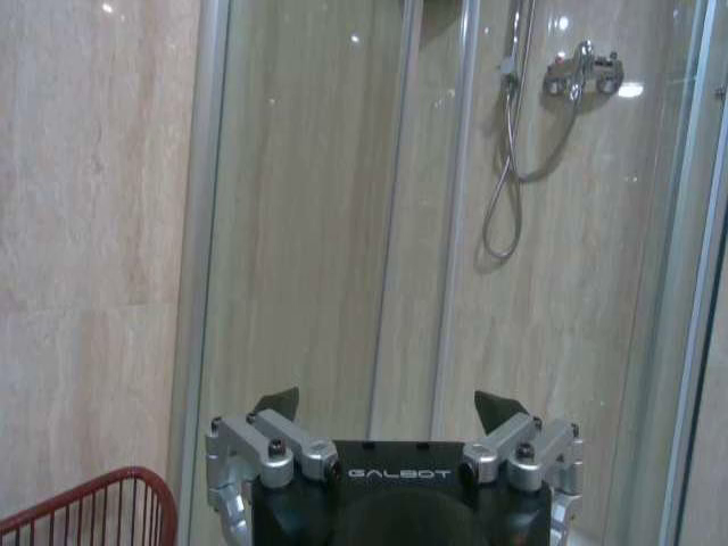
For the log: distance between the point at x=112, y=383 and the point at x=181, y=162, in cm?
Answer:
29.0 cm
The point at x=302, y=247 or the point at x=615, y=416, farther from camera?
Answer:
the point at x=615, y=416
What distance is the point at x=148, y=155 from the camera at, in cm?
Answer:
58.5 cm
